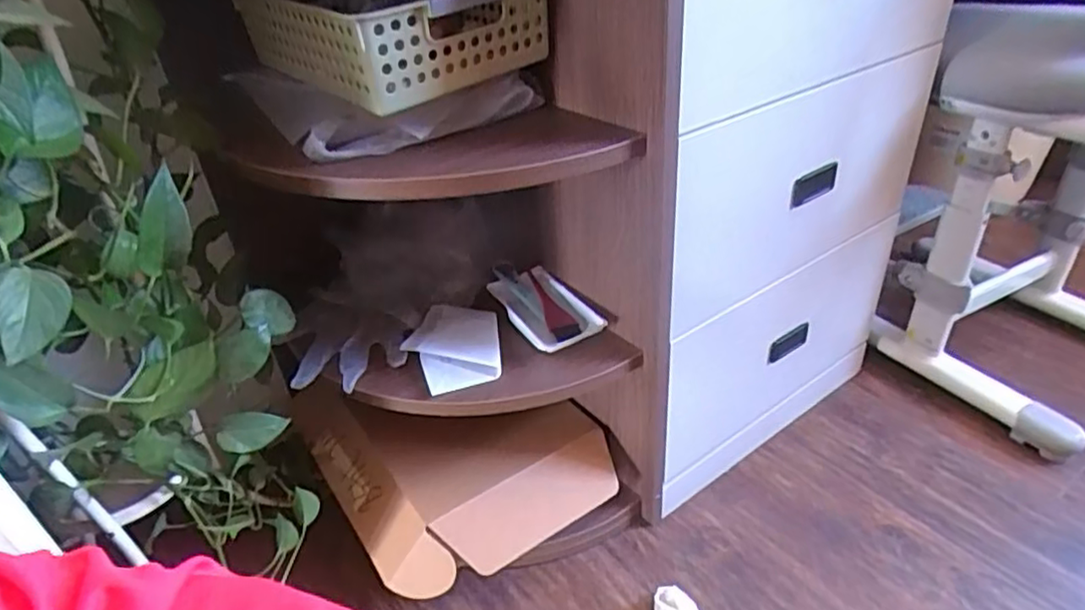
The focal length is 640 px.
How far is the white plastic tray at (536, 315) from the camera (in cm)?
75.9
